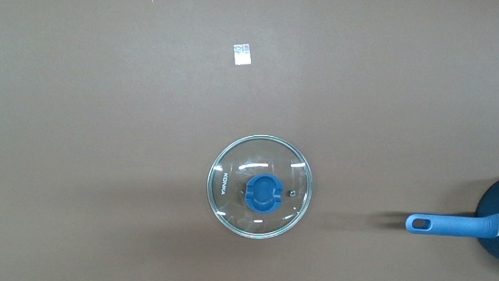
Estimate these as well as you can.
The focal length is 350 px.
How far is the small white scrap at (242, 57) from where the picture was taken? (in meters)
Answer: 0.549 meters.
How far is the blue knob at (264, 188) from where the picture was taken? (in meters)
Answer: 0.535 meters.
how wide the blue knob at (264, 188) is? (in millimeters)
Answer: 53 millimeters.
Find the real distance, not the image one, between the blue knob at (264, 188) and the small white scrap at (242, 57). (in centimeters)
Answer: 20.7 centimeters.
